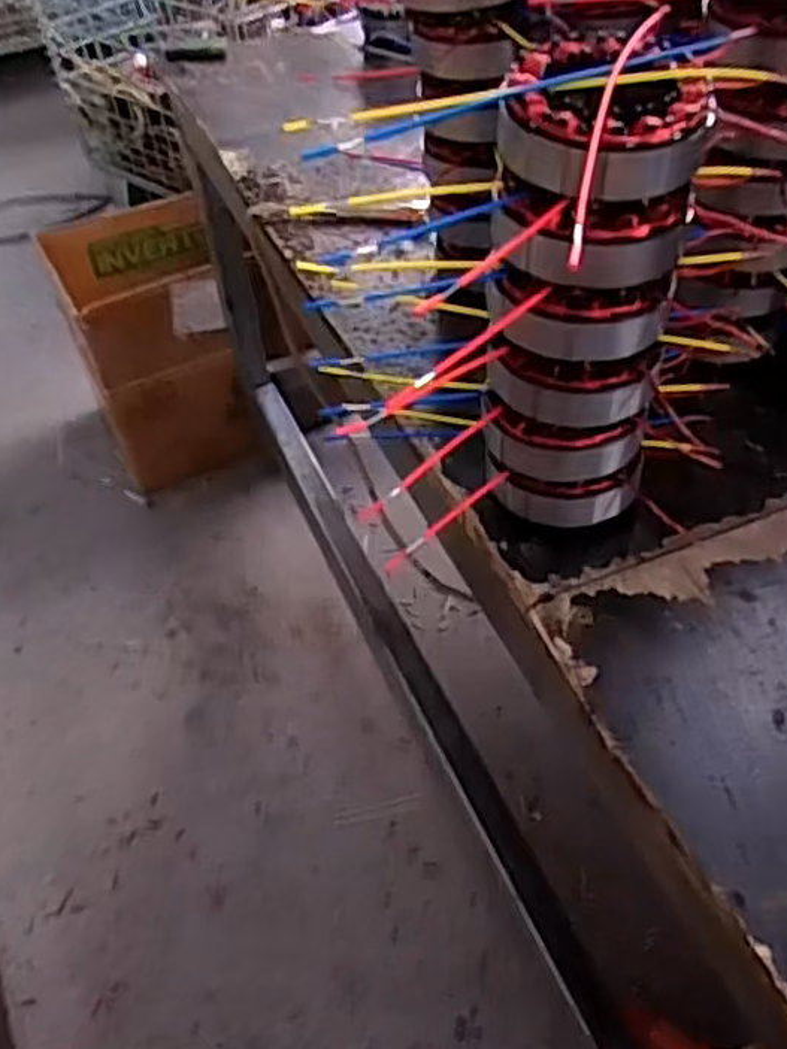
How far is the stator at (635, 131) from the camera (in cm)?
39.7
